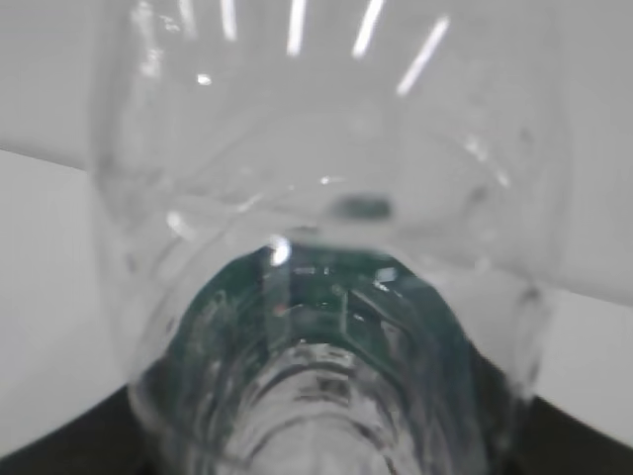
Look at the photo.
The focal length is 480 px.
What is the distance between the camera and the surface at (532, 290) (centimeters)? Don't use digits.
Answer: Fifty centimetres
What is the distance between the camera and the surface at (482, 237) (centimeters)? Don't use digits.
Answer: Forty-nine centimetres
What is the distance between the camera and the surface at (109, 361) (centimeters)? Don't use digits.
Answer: Forty-one centimetres
